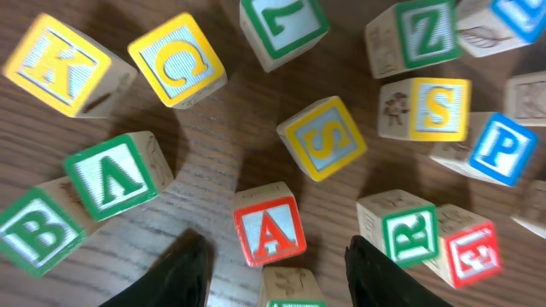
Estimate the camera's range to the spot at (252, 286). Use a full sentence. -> Along the camera's viewing axis, the spot at (252, 286) is 16.2 cm out.
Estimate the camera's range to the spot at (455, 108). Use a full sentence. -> Along the camera's viewing axis, the spot at (455, 108) is 13.2 cm out.
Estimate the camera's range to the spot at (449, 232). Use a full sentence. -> Along the camera's viewing axis, the spot at (449, 232) is 14.3 cm out.
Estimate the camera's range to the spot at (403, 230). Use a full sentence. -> Along the camera's viewing axis, the spot at (403, 230) is 13.6 cm out.
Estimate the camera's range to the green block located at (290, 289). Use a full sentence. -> Along the camera's viewing axis, the green block located at (290, 289) is 14.2 cm out.
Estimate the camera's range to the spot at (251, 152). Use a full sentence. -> Along the camera's viewing axis, the spot at (251, 152) is 15.3 cm out.
